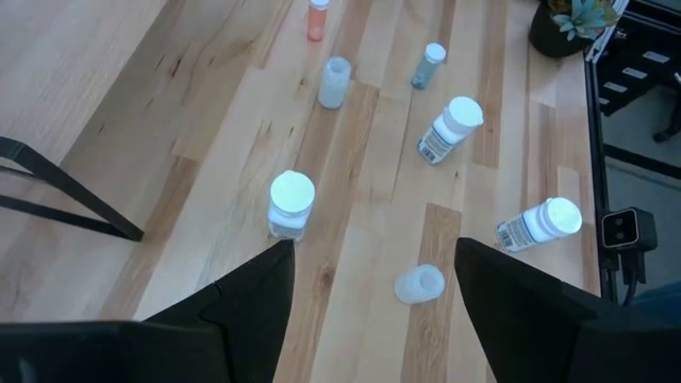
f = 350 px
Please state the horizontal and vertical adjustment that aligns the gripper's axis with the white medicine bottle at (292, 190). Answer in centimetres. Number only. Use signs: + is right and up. (-5.6, -4.4)
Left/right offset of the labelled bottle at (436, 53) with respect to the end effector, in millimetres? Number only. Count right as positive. +105
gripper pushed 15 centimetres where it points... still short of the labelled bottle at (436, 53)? Yes.
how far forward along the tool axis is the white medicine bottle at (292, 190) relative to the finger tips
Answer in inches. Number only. 7.4
